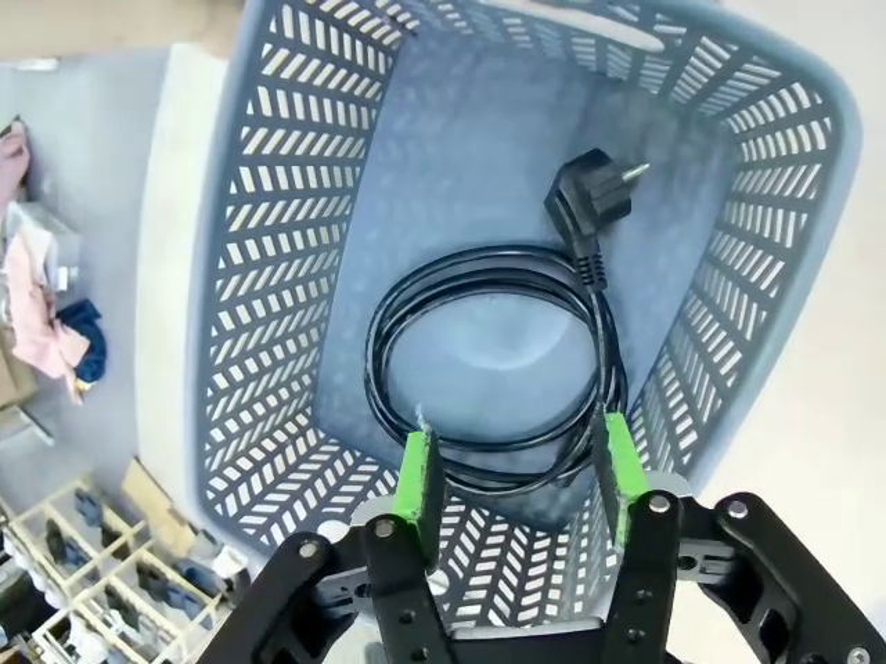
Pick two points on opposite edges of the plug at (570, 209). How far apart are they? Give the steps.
Physical size ≈ 3.5 cm
Opposite edges: (544, 200), (611, 224)
Size in the image = √((611 − 544)² + (224 − 200)²) = 71 px
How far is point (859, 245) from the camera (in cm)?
21.4
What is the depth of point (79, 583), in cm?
183.4
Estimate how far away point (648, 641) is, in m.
0.07
